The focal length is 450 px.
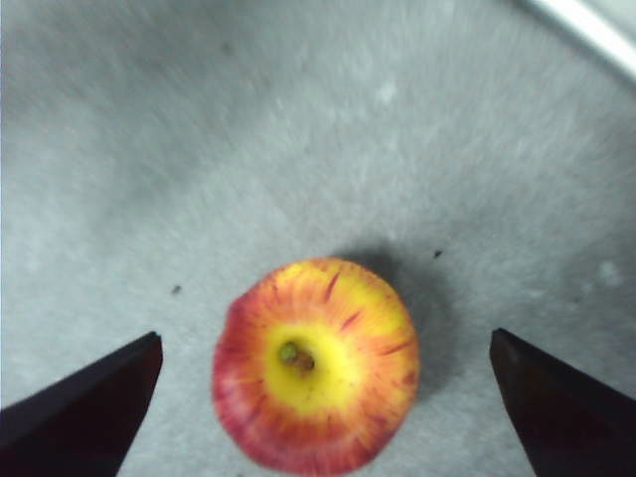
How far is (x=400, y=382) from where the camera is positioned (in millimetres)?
136

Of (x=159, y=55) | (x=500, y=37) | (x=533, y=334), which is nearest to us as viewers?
(x=533, y=334)

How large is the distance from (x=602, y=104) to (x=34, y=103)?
0.280m

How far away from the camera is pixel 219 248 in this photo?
212 mm

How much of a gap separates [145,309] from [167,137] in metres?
0.085

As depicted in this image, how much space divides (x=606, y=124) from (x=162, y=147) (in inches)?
8.06

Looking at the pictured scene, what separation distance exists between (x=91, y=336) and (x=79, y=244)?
46 millimetres

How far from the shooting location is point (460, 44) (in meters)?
0.209

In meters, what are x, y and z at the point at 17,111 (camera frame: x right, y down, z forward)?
(-0.166, -0.067, 0.241)

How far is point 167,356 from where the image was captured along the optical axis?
20.8 cm

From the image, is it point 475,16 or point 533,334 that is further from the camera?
point 475,16

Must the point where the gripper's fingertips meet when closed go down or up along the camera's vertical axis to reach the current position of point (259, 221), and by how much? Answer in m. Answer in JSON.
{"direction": "up", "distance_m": 0.037}

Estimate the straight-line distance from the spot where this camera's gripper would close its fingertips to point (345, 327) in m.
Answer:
0.014

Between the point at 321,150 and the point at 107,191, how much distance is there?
109 millimetres

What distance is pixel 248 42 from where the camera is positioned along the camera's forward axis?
0.226 meters

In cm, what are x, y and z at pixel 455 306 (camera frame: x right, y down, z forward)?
(5.6, 3.0, 19.2)

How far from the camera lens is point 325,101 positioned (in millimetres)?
215

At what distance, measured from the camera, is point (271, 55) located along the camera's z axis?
0.223 metres

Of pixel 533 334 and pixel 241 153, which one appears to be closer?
pixel 533 334

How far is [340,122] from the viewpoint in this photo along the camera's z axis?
0.212 m

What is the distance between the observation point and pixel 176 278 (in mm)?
213

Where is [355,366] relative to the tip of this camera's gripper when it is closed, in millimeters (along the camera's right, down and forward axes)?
(8, 9, 11)

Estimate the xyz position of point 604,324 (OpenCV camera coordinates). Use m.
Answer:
(0.113, 0.035, 0.182)

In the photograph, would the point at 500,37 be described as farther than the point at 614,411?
Yes

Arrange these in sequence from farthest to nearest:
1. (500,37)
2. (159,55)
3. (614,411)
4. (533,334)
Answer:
(159,55) → (500,37) → (533,334) → (614,411)

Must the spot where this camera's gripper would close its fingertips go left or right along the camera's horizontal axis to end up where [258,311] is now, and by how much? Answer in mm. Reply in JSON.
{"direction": "left", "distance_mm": 22}

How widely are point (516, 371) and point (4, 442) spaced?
0.338ft
